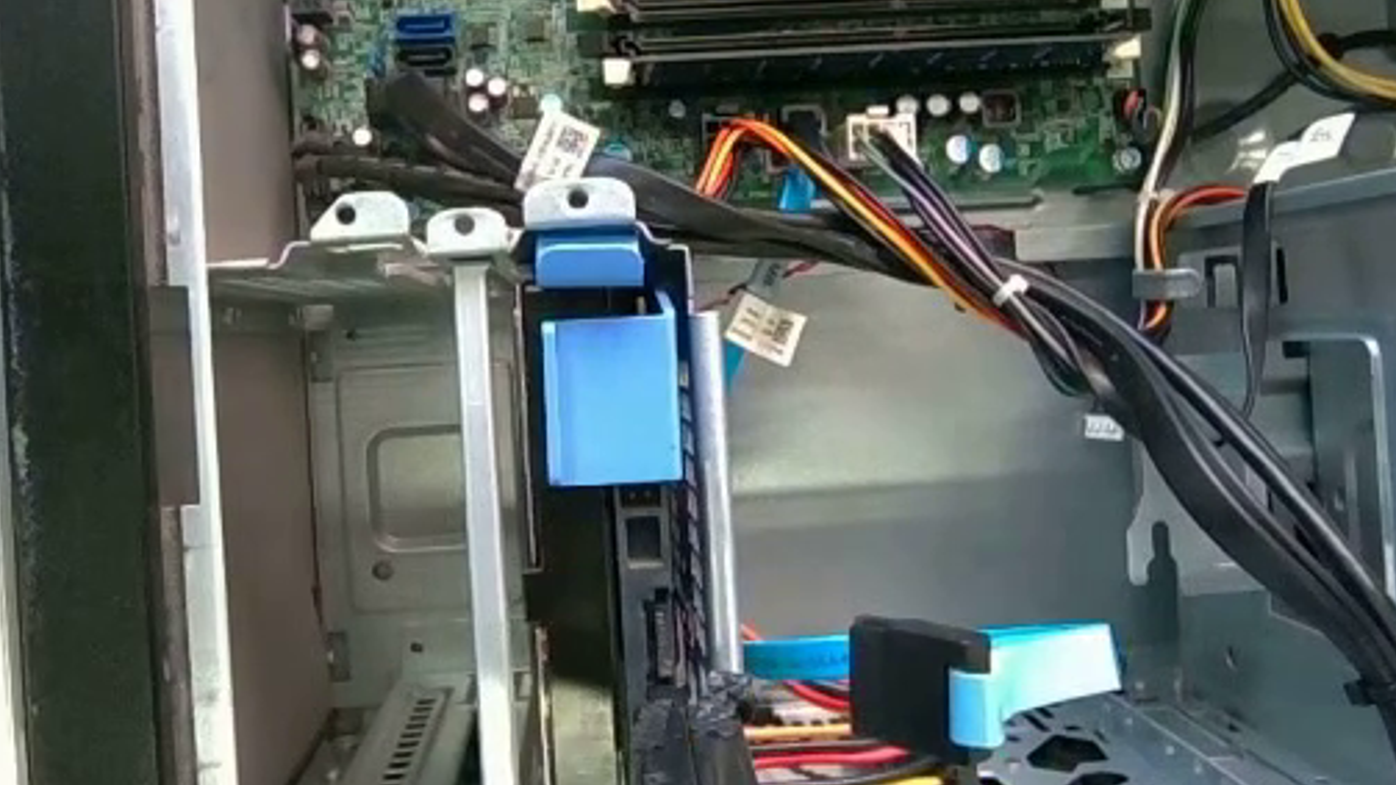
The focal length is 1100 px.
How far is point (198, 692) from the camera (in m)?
0.158
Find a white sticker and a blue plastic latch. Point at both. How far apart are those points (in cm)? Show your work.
White sticker: pixel (761, 328), depth ≈ 27.7 cm
Blue plastic latch: pixel (570, 259), depth ≈ 16.6 cm
Difference in the image plane ≈ 4.4 cm
Depth difference = 27.7 − 16.6 = 11.1 cm
Total distance = √(difference in the image plane² + depth difference²) = √(4.4² + 11.1²) = 11.9 cm
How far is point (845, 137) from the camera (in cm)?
29.5
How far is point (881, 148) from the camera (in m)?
0.285
